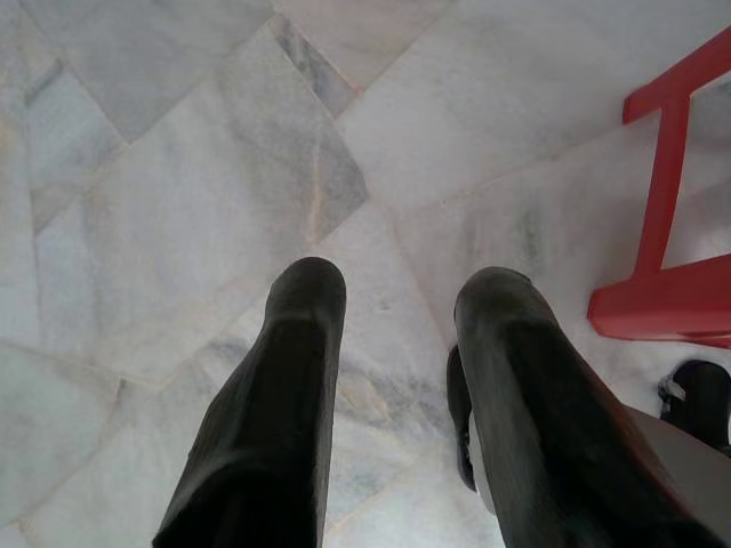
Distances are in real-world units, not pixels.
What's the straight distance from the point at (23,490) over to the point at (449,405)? 66.8 centimeters
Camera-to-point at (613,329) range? 56.6 centimeters
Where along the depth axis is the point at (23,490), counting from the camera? 71.5 centimeters
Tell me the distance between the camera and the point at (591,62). 63.7 centimeters
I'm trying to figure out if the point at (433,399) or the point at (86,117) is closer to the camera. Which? the point at (433,399)
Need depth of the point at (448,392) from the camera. 63.1 centimeters
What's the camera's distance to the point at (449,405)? 63.0 centimeters
